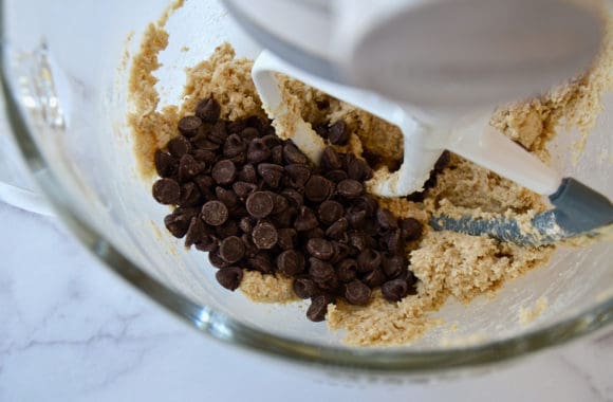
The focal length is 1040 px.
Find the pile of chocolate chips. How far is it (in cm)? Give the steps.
Position in the image: (281, 211)
Opposite edges: (156, 151), (414, 278)
Apparent span = √((414 − 156)² + (278 − 151)²) = 288 px
Actual span ≈ 12.3 cm
Depth = focal length × actual span ÷ apparent span = 1040 × 12.3 ÷ 288 = 44.4 cm
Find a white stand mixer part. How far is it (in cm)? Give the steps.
Position in the image: (412, 133)
Opposite edges: (256, 87), (558, 184)
Apparent span = √((558 − 256)² + (184 − 87)²) = 317 px
Actual span ≈ 12.0 cm
Depth = focal length × actual span ÷ apparent span = 1040 × 12.0 ÷ 317 = 39.4 cm
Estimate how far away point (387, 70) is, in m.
0.27
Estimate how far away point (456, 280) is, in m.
0.42
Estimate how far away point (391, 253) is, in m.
0.45
